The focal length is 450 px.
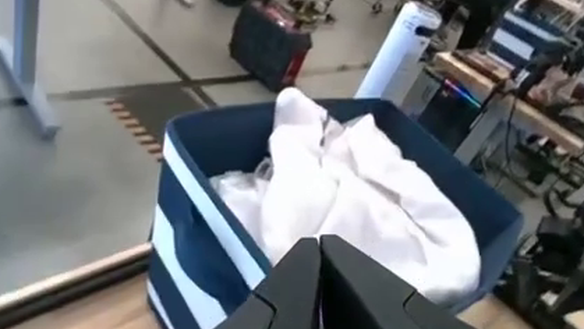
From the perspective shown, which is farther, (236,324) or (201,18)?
(201,18)

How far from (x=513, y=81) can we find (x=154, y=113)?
182.7cm

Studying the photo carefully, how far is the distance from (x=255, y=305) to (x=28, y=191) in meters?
1.80

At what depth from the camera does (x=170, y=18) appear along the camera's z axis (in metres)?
3.24

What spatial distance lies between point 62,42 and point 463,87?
218.8cm

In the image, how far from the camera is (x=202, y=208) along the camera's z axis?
394 millimetres

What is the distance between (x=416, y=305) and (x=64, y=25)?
298.1 centimetres

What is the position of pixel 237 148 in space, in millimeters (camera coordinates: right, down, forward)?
(-66, -19, 538)

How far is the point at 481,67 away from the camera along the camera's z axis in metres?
2.40

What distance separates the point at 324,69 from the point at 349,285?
3416mm

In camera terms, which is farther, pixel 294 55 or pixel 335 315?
pixel 294 55

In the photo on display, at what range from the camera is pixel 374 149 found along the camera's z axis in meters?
0.54

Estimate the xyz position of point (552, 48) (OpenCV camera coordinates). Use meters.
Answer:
(1.377, -0.615, 2.451)

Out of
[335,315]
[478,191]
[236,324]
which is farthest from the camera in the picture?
[478,191]

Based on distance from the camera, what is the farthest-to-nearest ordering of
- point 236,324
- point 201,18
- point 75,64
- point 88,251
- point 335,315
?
point 201,18
point 75,64
point 88,251
point 335,315
point 236,324

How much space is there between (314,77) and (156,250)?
2.84 m

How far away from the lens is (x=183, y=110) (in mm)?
2369

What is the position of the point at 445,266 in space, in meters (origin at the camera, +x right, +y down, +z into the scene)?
(0.148, 0.100, 0.441)

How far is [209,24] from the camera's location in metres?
3.43

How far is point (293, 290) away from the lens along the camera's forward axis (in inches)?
2.95

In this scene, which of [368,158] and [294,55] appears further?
[294,55]

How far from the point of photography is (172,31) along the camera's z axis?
3083 mm

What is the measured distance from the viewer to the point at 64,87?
2144mm
